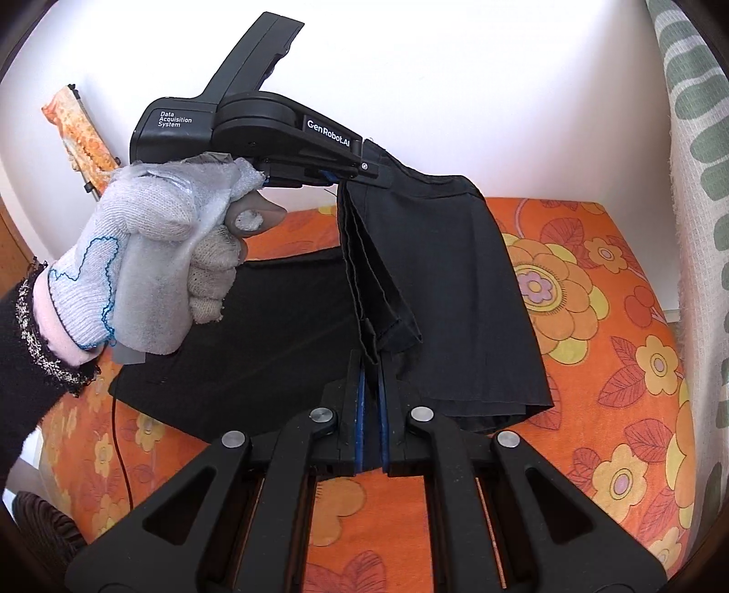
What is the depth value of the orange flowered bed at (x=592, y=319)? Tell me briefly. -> The distance between the lens and the orange flowered bed at (x=592, y=319) is 7.9 in.
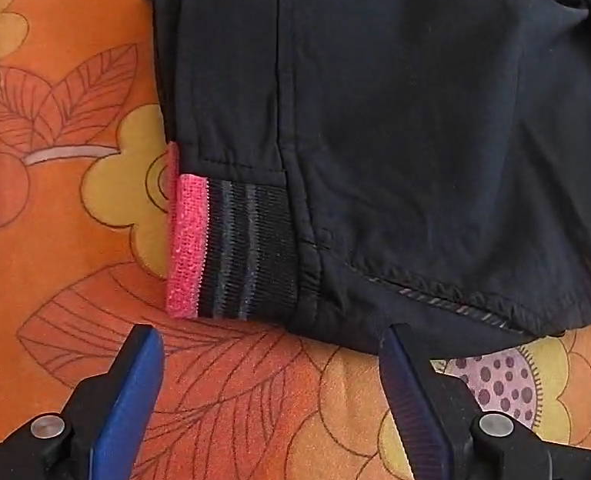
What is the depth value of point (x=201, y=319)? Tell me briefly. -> The distance between the lens and point (x=201, y=319) is 5.9 in.
